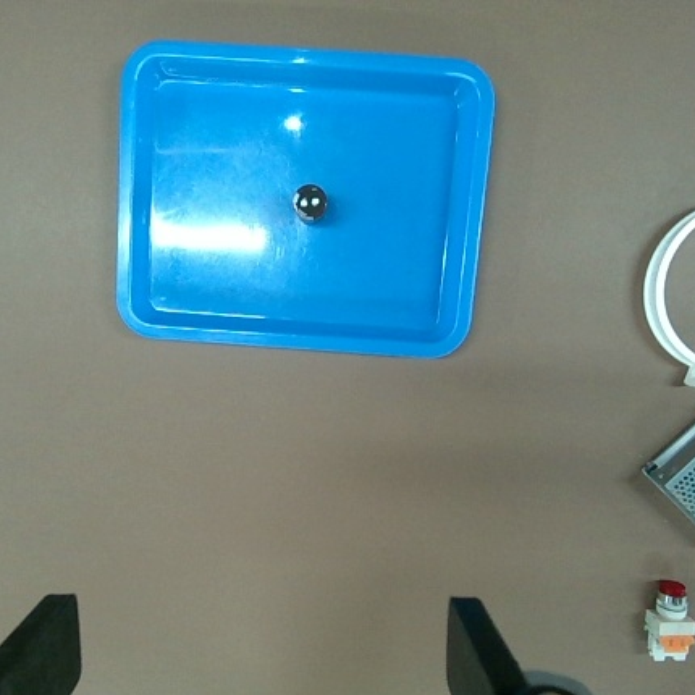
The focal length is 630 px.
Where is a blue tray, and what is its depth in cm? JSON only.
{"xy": [235, 257], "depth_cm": 60.9}
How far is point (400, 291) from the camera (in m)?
0.611
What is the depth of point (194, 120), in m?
0.587
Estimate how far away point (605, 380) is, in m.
0.623
